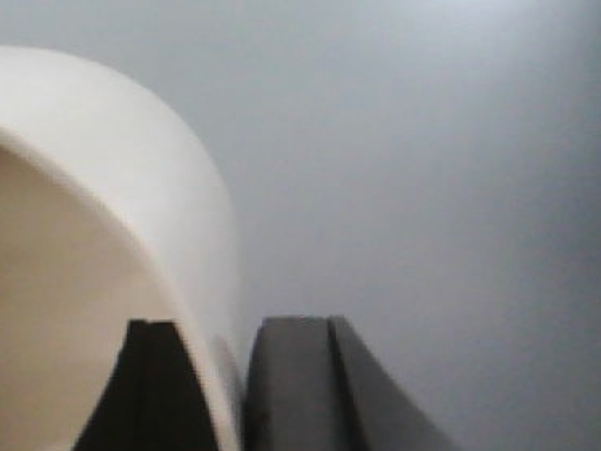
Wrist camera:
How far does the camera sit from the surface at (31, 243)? Maybe 158 mm.
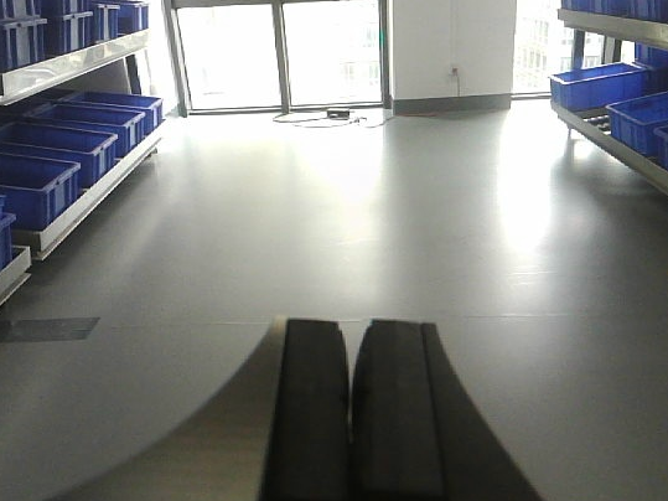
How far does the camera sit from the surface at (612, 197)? Maybe 2545 mm.
